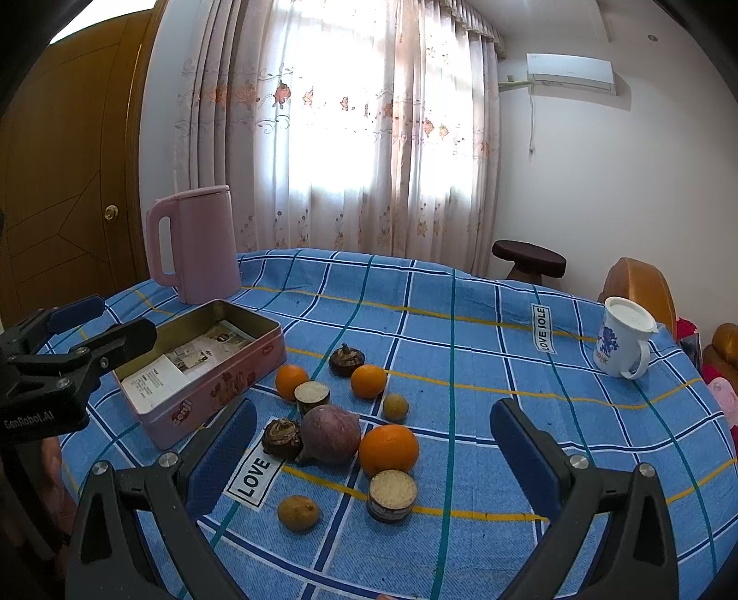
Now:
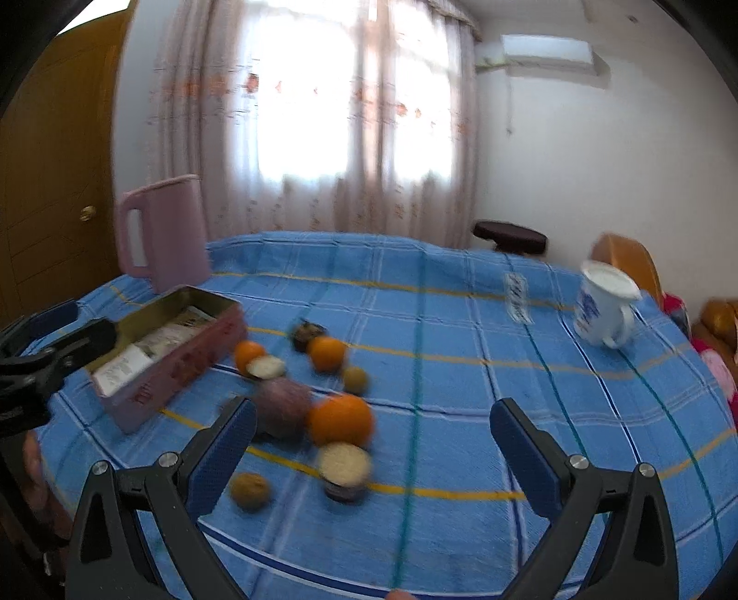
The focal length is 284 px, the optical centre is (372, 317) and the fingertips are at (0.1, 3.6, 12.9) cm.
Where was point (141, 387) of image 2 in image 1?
[180, 403]
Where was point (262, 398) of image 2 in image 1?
[311, 424]
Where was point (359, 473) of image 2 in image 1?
[405, 497]
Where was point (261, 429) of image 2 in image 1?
[310, 454]
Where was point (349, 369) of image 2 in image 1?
[389, 397]
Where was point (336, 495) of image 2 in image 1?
[382, 517]
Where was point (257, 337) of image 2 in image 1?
[294, 357]
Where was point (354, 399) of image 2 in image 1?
[399, 427]
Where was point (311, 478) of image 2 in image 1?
[358, 501]
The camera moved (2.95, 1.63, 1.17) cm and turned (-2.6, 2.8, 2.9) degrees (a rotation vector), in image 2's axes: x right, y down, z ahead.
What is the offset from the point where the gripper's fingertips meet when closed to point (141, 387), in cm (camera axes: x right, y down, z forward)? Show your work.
Match in image 1: (180, 403)
Lens distortion: too large to triangulate
Depth by eye ≈ 18.8 cm
Right of the camera ≈ -20.9 cm
Down from the camera ≈ 6.3 cm
Offset = (right, down, depth) - fingertips = (-20.9, 6.3, 18.8) - (0.1, 3.6, 12.9) = (-21.0, 2.7, 5.9) cm
Would closing now pinch that exact spot? no
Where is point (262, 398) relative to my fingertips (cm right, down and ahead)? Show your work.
Match in image 1: (311, 424)
Lens distortion: too large to triangulate
Depth by eye ≈ 18.8 cm
Right of the camera ≈ -7.9 cm
Down from the camera ≈ 5.8 cm
Offset = (right, down, depth) - fingertips = (-7.9, 5.8, 18.8) - (0.1, 3.6, 12.9) = (-8.0, 2.2, 5.9) cm
Would closing now pinch that exact spot? no
